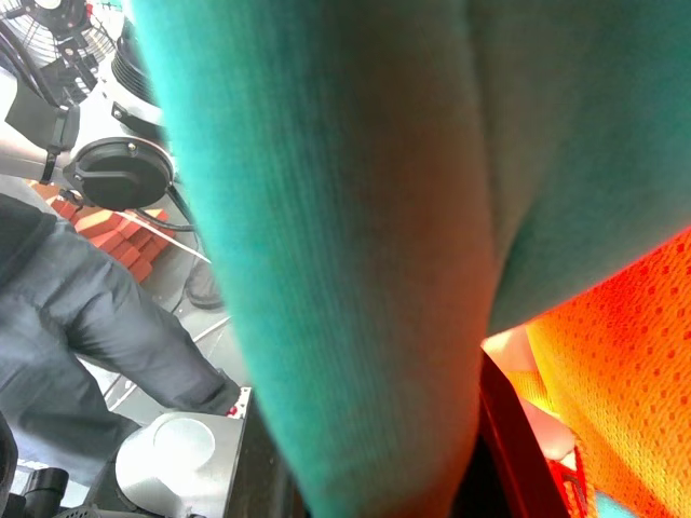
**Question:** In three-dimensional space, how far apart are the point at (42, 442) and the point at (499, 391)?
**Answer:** roughly 84.6cm

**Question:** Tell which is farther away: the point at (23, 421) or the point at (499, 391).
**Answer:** the point at (23, 421)

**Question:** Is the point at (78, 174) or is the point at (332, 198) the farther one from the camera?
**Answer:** the point at (78, 174)

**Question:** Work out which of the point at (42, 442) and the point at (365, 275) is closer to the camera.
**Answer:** the point at (365, 275)

